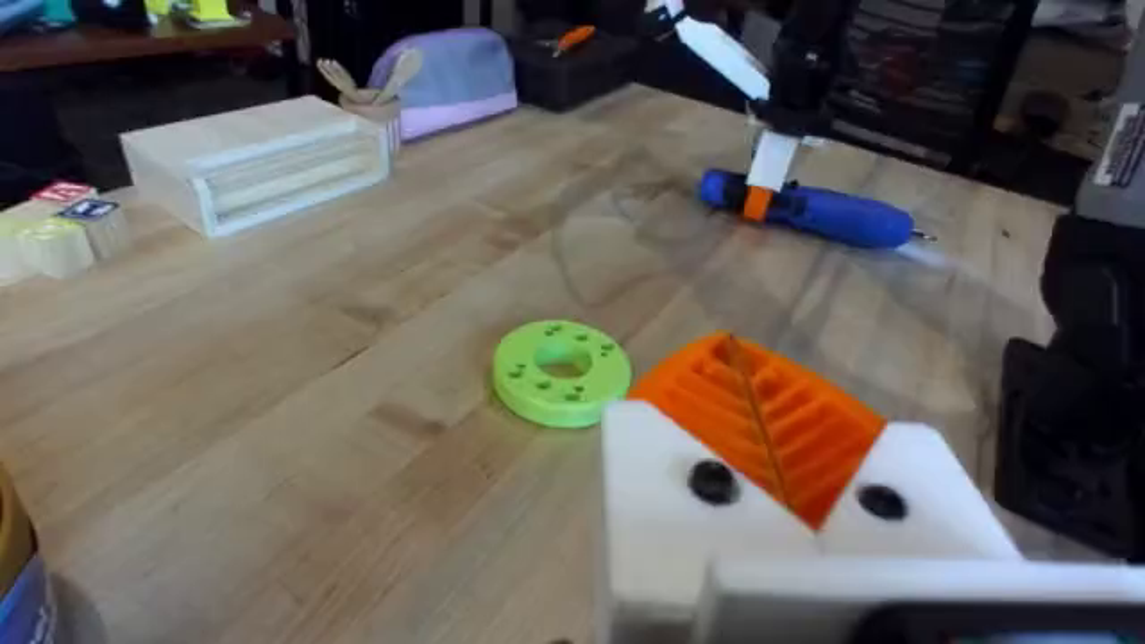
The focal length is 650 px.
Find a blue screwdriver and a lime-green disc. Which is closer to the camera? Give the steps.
Blue screwdriver: at (845, 217), depth ≈ 64.7 cm
Lime-green disc: at (562, 367), depth ≈ 43.9 cm
Depths: 43.9 < 64.7
Closer: lime-green disc
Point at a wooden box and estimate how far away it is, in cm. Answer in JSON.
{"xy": [240, 167], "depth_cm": 54.5}
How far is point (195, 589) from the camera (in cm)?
29.5
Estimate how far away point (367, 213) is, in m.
0.593
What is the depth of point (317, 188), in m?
0.598
